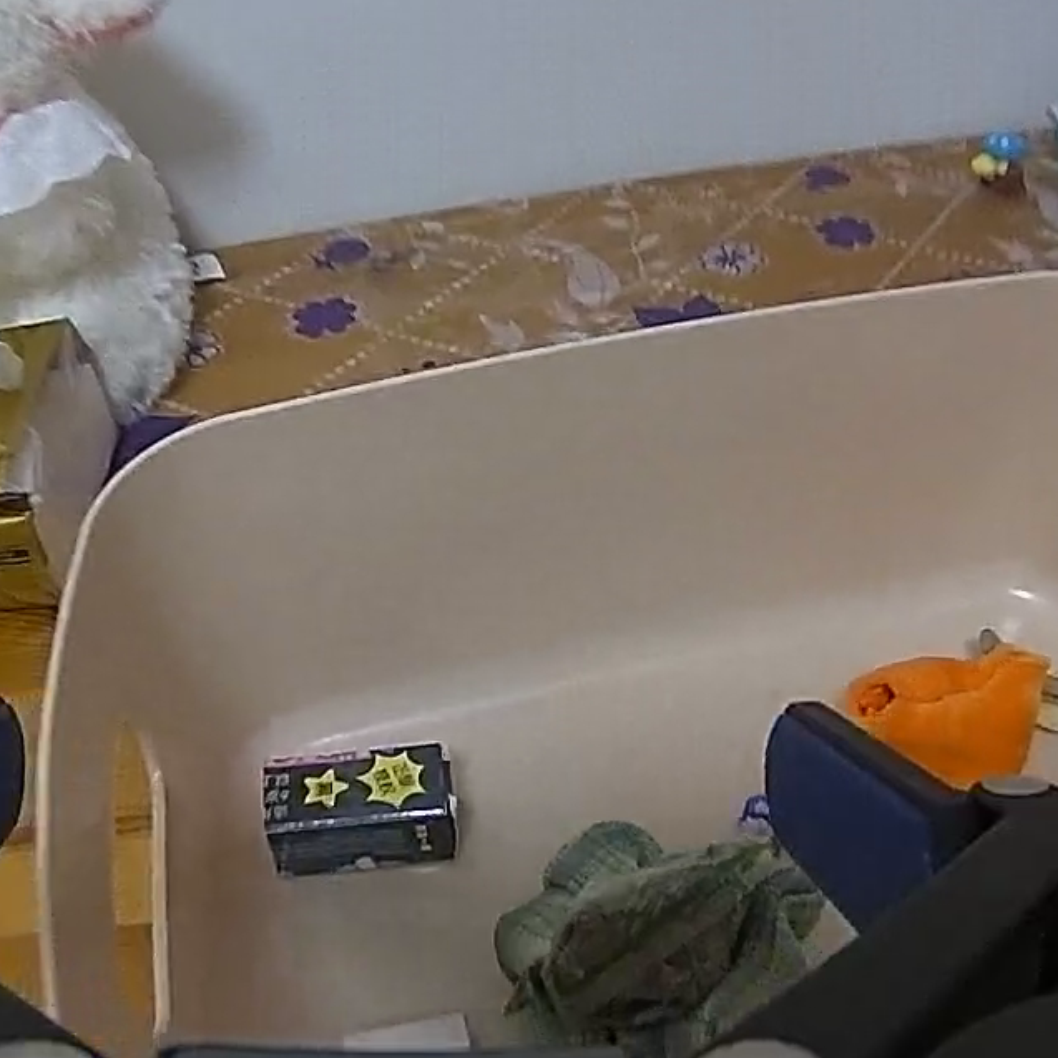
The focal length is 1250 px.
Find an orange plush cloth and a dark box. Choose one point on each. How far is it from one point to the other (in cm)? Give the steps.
Orange plush cloth: at (955, 715), depth ≈ 30.7 cm
Dark box: at (364, 804), depth ≈ 32.1 cm
Gap in the image plane ≈ 16.2 cm
Depth gap = 32.1 - 30.7 = 1.4 cm
Distance = sqrt(gap in the image plane^2 + depth gap^2) = sqrt(16.2^2 + 1.4^2) = 16.3 cm
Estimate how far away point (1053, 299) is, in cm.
31.3
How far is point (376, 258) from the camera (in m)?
0.595
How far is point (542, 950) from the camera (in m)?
0.253
